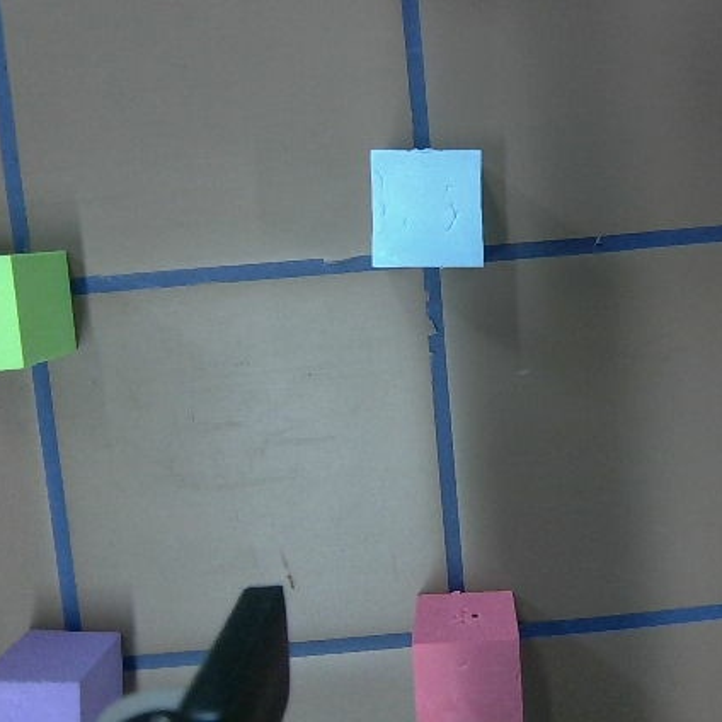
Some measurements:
(1) L/R offset to the pink block at (465, 644) from the tips, in mm? Reply in plain English.
Solution: Around 12 mm to the left.
(2) The pink block at (465, 644): how far above or below the gripper axis, as the wrist camera sees it, in mm? Reply in plain English.
Solution: Estimate: 155 mm down.
(3) How far forward along the approach axis does the pink block at (465, 644) sit relative to the gripper's fingertips, in mm? Reply in plain English.
Solution: It's 261 mm.
